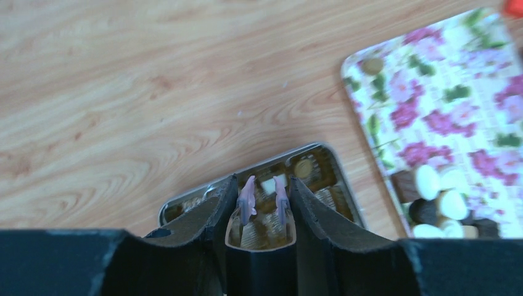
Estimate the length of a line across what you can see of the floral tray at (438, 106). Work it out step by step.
Physical size ≈ 24.1 cm
Edges: (416, 29), (486, 217)
Size in the image = √((486 - 416)² + (217 - 29)²) = 201 px
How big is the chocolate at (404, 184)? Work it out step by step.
Physical size ≈ 3.7 cm
Edges: (399, 171), (411, 202)
Size in the image = √((411 - 399)² + (202 - 171)²) = 33 px
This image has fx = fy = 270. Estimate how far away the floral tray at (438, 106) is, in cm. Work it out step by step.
Depth = focal length · physical size / size in the image = 270 · 24.1 / 201 = 32.4 cm
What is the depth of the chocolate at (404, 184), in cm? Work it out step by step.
Depth = focal length · physical size / size in the image = 270 · 3.7 / 33 = 30.3 cm
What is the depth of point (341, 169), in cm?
25.9
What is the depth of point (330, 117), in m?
0.321
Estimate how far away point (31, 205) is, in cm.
29.4
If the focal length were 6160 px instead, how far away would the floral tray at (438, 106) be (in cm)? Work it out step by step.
Depth = focal length · physical size / size in the image = 6160 · 24.1 / 201 = 738.6 cm
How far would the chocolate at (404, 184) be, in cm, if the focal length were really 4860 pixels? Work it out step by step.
Depth = focal length · physical size / size in the image = 4860 · 3.7 / 33 = 544.9 cm
